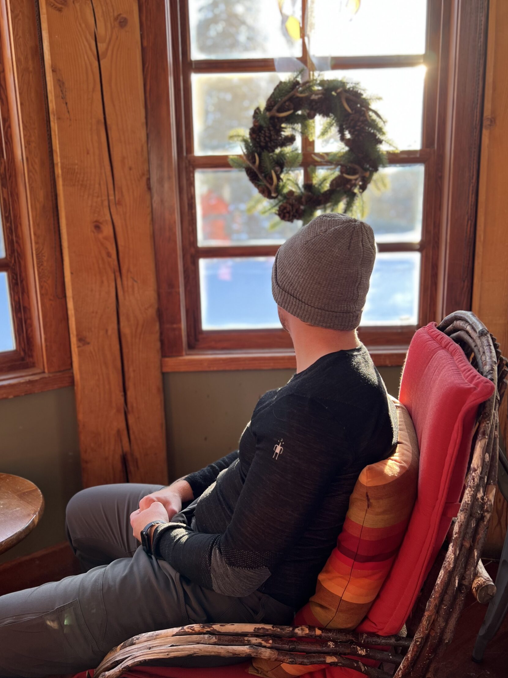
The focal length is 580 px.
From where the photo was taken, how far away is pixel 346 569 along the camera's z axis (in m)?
1.09

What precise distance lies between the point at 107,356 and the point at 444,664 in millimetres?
1536

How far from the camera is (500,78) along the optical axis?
2.04 meters

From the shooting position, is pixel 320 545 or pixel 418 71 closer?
pixel 320 545

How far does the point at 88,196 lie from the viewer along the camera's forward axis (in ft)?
6.71

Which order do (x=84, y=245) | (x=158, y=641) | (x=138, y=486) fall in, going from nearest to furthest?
(x=158, y=641) → (x=138, y=486) → (x=84, y=245)

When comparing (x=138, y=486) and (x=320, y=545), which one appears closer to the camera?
(x=320, y=545)

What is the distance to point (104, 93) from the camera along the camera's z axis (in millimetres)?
1995

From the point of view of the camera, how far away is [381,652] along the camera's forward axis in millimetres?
1086

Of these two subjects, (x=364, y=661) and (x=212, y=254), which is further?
(x=212, y=254)

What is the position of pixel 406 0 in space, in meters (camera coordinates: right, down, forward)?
(0.56, -1.24, 2.15)

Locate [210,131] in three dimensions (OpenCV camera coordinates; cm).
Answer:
(-17, -78, 221)

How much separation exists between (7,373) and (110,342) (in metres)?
0.40

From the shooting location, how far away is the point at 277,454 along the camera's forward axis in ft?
3.50

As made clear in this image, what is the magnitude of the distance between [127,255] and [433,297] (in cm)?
121

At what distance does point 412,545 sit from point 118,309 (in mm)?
1414

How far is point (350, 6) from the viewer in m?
1.84

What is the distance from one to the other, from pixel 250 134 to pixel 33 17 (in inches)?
32.3

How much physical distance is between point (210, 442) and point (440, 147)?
1444 millimetres

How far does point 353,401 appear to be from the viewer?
1091 mm

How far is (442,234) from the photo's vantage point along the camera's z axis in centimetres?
224

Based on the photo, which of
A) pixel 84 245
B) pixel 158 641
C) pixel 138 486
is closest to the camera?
pixel 158 641

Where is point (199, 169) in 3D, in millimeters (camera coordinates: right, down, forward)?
(-206, -645, 2223)
